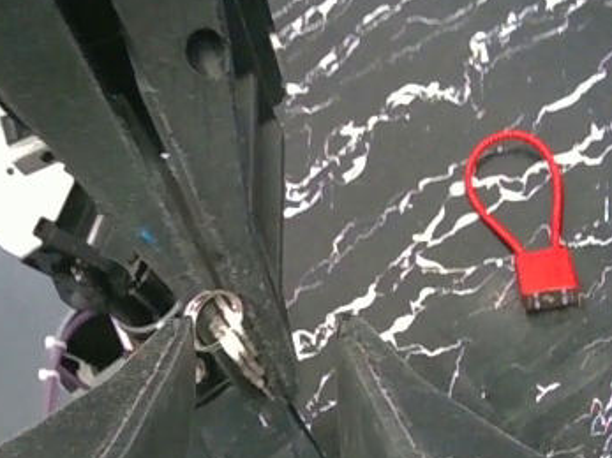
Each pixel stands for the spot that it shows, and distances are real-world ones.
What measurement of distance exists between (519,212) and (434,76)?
150 mm

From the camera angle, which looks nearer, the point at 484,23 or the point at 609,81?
the point at 609,81

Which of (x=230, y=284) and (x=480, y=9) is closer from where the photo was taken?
(x=230, y=284)

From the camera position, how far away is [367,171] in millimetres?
588

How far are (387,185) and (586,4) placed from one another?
20.7cm

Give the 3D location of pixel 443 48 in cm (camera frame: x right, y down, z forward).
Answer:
(11.0, -14.6, 62.3)

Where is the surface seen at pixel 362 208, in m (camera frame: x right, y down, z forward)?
(0.041, -0.015, 0.572)

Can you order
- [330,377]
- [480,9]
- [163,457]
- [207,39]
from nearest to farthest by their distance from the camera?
[163,457]
[207,39]
[330,377]
[480,9]

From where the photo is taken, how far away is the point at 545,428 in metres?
0.439

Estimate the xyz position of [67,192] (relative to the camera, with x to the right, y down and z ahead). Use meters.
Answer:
(-0.151, -0.023, 0.477)

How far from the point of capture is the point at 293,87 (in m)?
0.672

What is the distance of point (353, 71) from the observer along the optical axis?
65.2 cm

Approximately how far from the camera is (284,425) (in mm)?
505

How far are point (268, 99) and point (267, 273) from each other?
5.6 centimetres

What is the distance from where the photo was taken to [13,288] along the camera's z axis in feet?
2.227

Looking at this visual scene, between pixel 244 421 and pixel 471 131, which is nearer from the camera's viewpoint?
pixel 244 421

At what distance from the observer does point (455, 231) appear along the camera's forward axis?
53.0cm

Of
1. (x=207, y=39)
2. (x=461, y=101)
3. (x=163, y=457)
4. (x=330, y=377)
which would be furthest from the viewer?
(x=461, y=101)

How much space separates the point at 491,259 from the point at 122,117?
39.3 cm

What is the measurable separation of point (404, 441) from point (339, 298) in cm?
44.5

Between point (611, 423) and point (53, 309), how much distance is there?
1.452 ft

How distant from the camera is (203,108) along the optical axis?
151 millimetres

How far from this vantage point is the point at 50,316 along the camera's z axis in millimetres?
640
